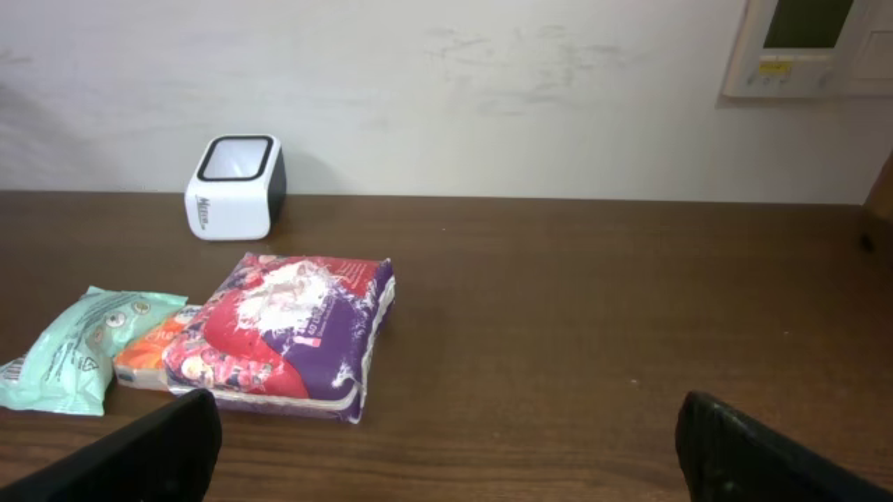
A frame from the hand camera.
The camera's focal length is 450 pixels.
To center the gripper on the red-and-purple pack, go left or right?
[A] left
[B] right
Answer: [A] left
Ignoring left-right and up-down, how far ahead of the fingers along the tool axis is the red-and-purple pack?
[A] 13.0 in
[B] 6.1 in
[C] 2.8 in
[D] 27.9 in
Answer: [B] 6.1 in
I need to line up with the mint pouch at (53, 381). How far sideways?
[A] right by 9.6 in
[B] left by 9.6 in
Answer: [B] left by 9.6 in
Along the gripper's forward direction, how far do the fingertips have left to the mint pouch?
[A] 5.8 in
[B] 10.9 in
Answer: [A] 5.8 in
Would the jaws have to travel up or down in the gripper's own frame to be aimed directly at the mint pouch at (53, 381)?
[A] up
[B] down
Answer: [B] down
